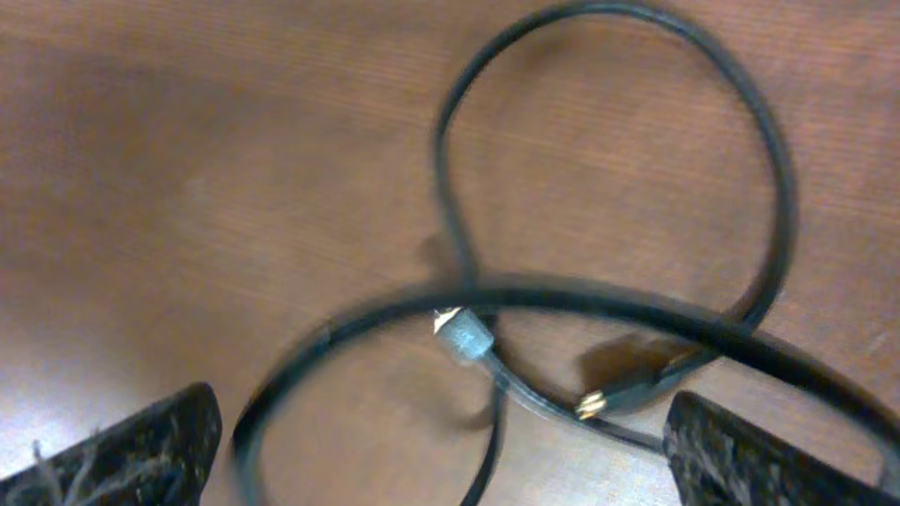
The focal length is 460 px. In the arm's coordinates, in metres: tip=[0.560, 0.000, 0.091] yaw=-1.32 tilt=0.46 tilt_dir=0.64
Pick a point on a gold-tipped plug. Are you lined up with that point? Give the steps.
Gold-tipped plug: at (592, 405)
Where the gripper would land: (488, 335)
Offset right in the picture ≈ 0.041 m
Offset up in the picture ≈ -0.026 m
Picture right, in the arm's axes = (cos(yaw), sin(yaw)) = (cos(-1.32), sin(-1.32)) = (0.248, -0.969)
Picture up, in the arm's axes = (-sin(yaw), cos(yaw)) = (0.969, 0.248)
Move = offset right × picture right + offset up × picture up = 0.041 × (0.248, -0.969) + (-0.026) × (0.969, 0.248) = (-0.015, -0.046) m
New position = tip + move = (0.560, 0.000) + (-0.015, -0.046) = (0.545, -0.046) m
Length of the move = √((-0.015)² + (-0.046)²) = 0.048 m
Lined up (within 0.02 m)? 0.048 ≥ 0.02, so no
